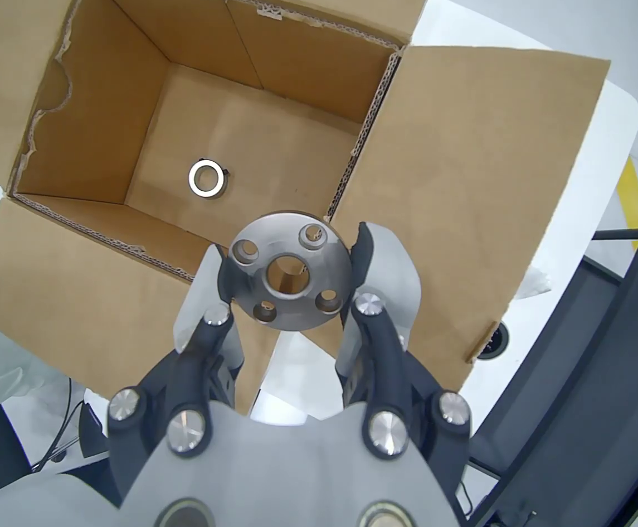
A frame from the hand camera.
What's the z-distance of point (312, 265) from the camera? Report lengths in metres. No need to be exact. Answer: 0.11
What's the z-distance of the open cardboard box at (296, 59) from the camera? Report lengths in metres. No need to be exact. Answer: 0.24
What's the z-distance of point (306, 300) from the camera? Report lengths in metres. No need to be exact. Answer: 0.11
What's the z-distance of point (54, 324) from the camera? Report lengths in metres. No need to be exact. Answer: 0.21
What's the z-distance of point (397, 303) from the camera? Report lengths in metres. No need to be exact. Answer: 0.09
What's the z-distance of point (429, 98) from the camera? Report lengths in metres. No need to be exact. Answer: 0.17
